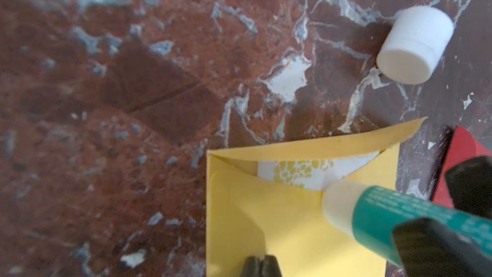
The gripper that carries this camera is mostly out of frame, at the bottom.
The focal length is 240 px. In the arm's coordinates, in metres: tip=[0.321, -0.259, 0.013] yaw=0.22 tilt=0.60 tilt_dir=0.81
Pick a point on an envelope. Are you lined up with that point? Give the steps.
Envelope: at (295, 253)
Spot straight below the gripper: (255, 261)
Gap right in the picture ≈ 0.019 m
Gap up in the picture ≈ -0.002 m
Picture right, in the arm's axes = (cos(yaw), sin(yaw)) = (cos(0.22), sin(0.22)) = (0.976, 0.218)
Picture up, in the arm's axes = (-sin(yaw), cos(yaw)) = (-0.218, 0.976)
Move = gap right · picture right + gap up · picture up = 0.019 · (0.976, 0.218) + (-0.002) · (-0.218, 0.976) = (0.019, 0.002) m
New position = tip + move = (0.321, -0.259) + (0.019, 0.002) = (0.340, -0.257) m
Length of the move = √(0.019² + 0.002²) = 0.019 m
Lined up (within 0.02 m)? 0.019 < 0.02, so yes
